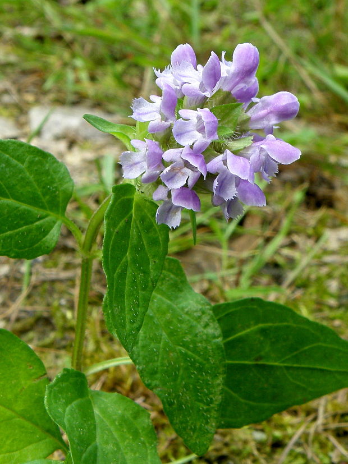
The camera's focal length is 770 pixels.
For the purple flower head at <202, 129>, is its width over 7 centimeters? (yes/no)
No.
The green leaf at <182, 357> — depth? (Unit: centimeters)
Close to 15.2 centimeters.
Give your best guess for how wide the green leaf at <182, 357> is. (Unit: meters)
About 0.017 meters.
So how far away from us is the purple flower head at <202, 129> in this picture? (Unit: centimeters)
Approximately 13.6 centimeters.
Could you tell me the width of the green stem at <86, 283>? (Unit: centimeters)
Approximately 0.2 centimeters.
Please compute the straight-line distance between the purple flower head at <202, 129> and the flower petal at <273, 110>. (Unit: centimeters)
1.5 centimeters or so.
